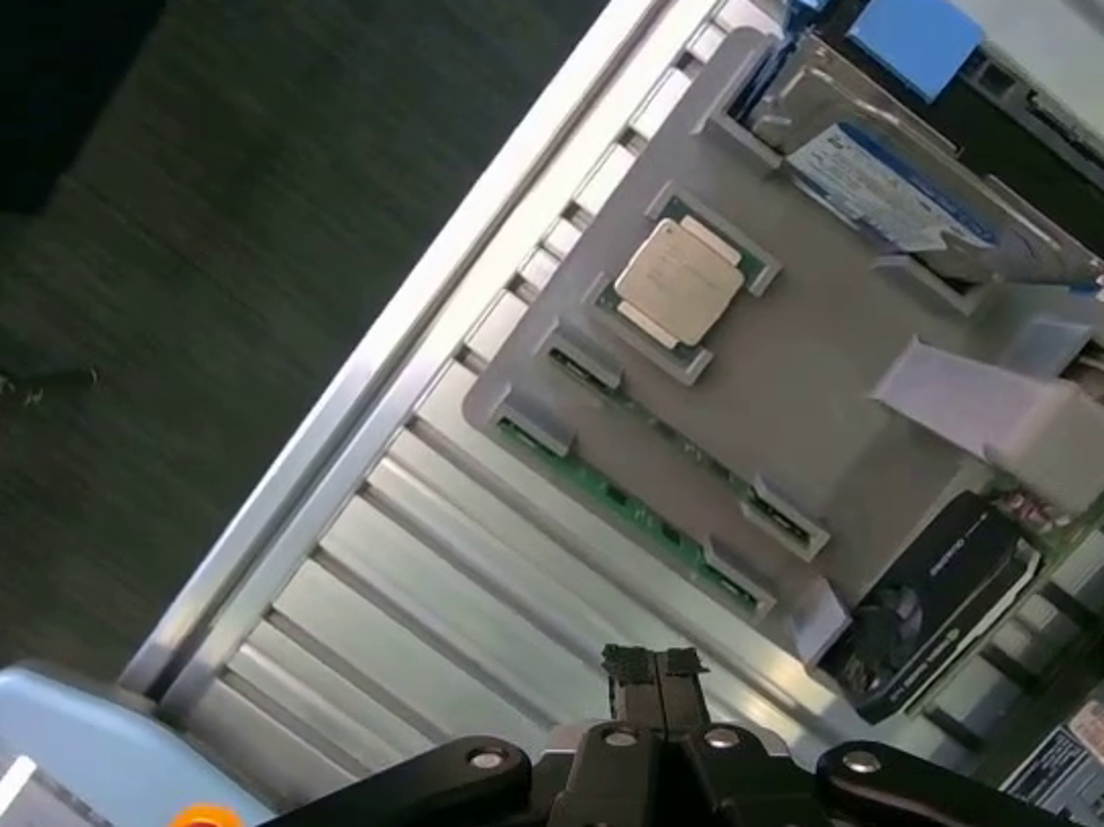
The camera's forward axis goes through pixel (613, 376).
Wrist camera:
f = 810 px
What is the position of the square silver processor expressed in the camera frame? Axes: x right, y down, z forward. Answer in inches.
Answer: [1.1, -1.6, 13.1]
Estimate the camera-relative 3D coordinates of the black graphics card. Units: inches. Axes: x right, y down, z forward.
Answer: [4.9, 3.1, 12.0]
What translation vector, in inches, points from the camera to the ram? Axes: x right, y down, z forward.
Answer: [0.4, 2.2, 13.8]
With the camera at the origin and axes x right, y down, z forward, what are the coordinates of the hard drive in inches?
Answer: [3.4, -2.3, 9.7]
